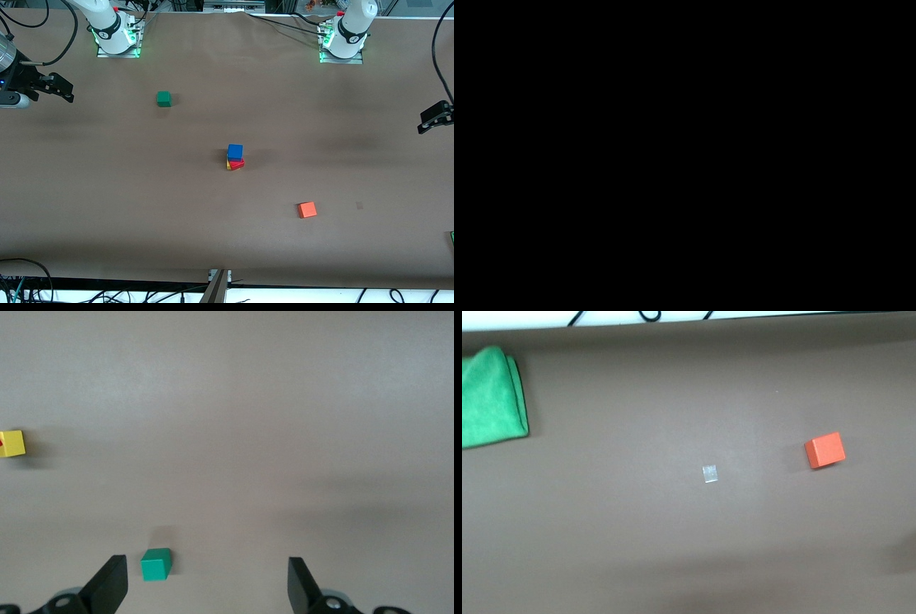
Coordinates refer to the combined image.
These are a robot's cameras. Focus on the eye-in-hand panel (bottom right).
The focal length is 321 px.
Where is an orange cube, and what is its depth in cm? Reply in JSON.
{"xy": [825, 449], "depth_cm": 55.5}
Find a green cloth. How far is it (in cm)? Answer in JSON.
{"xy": [491, 397], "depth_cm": 55.5}
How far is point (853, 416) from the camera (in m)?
0.604
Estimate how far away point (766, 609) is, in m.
0.607
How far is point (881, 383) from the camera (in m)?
0.604
